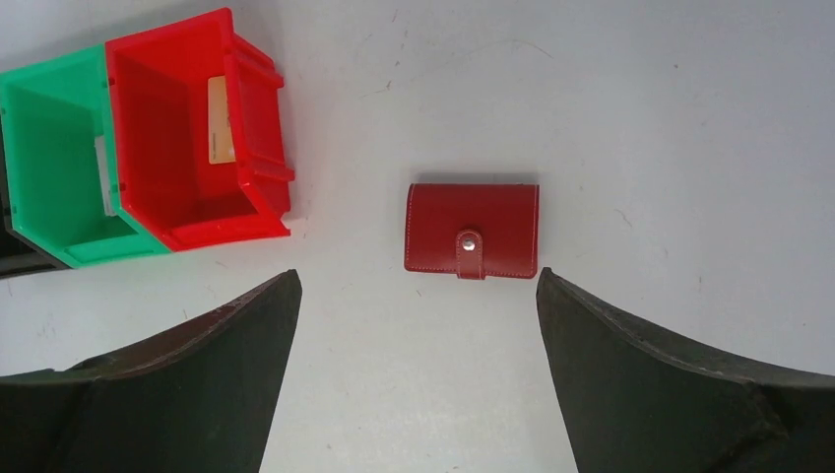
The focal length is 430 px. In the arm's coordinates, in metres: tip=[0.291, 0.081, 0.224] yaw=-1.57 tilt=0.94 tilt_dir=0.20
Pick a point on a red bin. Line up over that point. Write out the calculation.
Red bin: at (204, 191)
Going straight down, the gripper lands at: (478, 263)
Gap right in the picture ≈ -0.274 m
Gap up in the picture ≈ 0.066 m
Picture right, in the arm's axes = (cos(yaw), sin(yaw)) = (cos(-1.57), sin(-1.57)) = (0.001, -1.000)
Picture up, in the arm's axes = (-sin(yaw), cos(yaw)) = (1.000, 0.001)
Move = gap right × picture right + gap up × picture up = -0.274 × (0.001, -1.000) + 0.066 × (1.000, 0.001) = (0.066, 0.274) m
New position = tip + move = (0.291, 0.081) + (0.066, 0.274) = (0.357, 0.355) m
Distance to move = √(0.066² + 0.274²) = 0.282 m
Already lined up (within 0.02 m)? 0.282 ≥ 0.02, so no
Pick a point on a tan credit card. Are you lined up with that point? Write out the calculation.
Tan credit card: at (222, 148)
Going straight down, the gripper lands at: (478, 263)
Gap right in the picture ≈ -0.247 m
Gap up in the picture ≈ 0.106 m
Picture right, in the arm's axes = (cos(yaw), sin(yaw)) = (cos(-1.57), sin(-1.57)) = (0.001, -1.000)
Picture up, in the arm's axes = (-sin(yaw), cos(yaw)) = (1.000, 0.001)
Move = gap right × picture right + gap up × picture up = -0.247 × (0.001, -1.000) + 0.106 × (1.000, 0.001) = (0.106, 0.247) m
New position = tip + move = (0.291, 0.081) + (0.106, 0.247) = (0.397, 0.328) m
Distance to move = √(0.106² + 0.247²) = 0.269 m
Lined up (within 0.02 m)? 0.269 ≥ 0.02, so no
